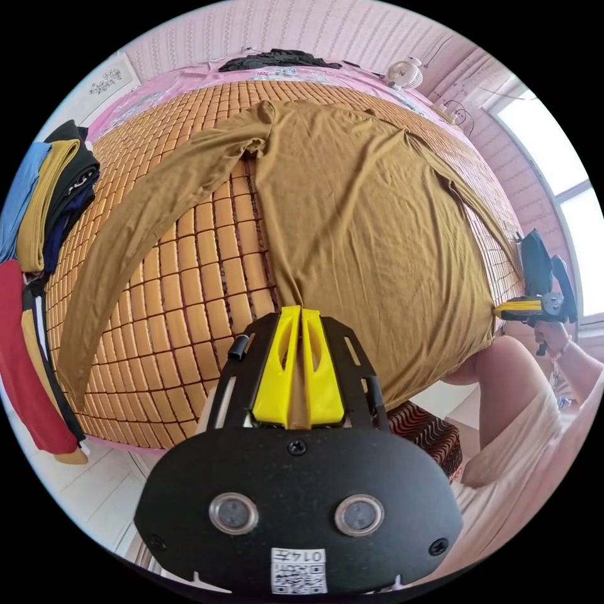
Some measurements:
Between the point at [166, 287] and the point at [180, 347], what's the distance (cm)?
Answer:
7.7 cm
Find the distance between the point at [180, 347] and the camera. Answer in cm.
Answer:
18.3 cm
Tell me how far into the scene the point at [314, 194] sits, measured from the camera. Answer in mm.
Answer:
231 mm
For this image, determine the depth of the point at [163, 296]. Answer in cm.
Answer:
18.2 cm
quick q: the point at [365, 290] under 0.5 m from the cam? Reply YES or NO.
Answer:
YES
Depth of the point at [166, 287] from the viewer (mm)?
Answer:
184 mm
